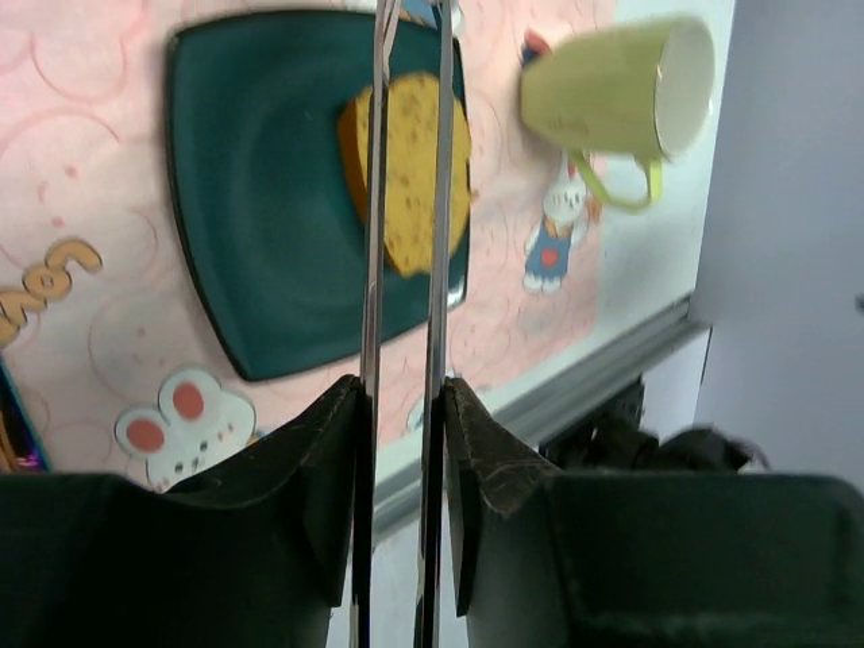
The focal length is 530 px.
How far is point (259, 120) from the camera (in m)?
0.250
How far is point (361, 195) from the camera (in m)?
0.290
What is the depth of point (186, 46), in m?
0.217
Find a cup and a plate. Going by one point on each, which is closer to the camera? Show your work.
Cup: pixel (625, 88), depth ≈ 31.2 cm
Plate: pixel (262, 84), depth ≈ 24.5 cm
Depths: 24.5 < 31.2
Closer to the camera: plate
